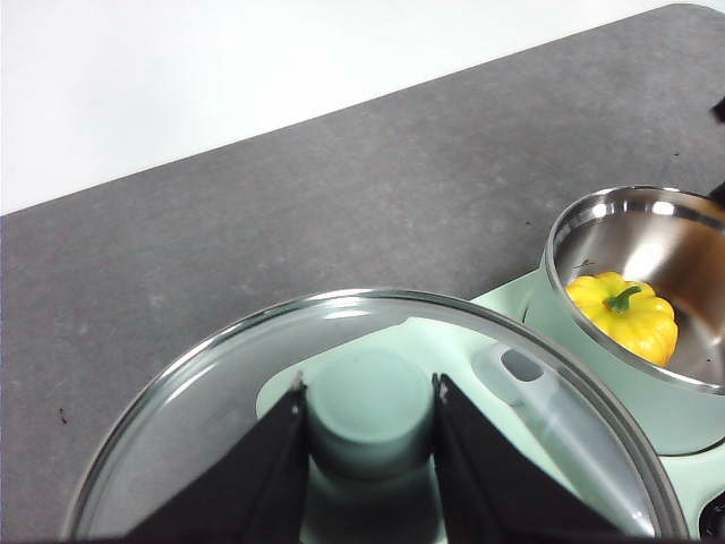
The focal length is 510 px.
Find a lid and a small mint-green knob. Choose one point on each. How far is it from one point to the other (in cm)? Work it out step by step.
Lid: at (406, 337), depth ≈ 18.8 cm
Small mint-green knob: at (370, 397), depth ≈ 11.0 cm
Gap in the image plane ≈ 1.3 cm
Depth gap = 18.8 − 11.0 = 7.8 cm
Total distance = √(gap in the image plane² + depth gap²) = √(1.3² + 7.8²) = 7.9 cm
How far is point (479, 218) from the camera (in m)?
0.542
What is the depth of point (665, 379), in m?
0.266
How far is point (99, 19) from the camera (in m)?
0.471
